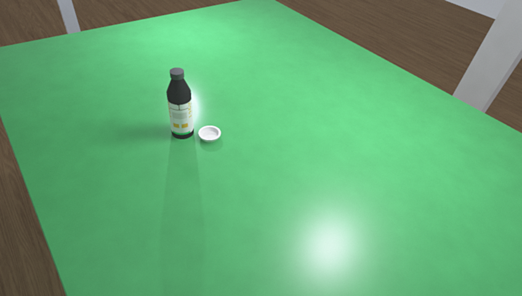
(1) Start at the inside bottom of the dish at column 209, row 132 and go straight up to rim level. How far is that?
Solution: 0.010 metres.
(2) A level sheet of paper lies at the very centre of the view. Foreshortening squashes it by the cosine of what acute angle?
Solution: 47°.
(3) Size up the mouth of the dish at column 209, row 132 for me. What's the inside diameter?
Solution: 0.044 metres.
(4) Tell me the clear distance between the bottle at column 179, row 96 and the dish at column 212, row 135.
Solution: 0.015 metres.
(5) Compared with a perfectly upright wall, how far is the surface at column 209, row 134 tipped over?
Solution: 88°.
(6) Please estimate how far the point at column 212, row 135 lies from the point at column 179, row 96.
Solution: 0.138 metres.
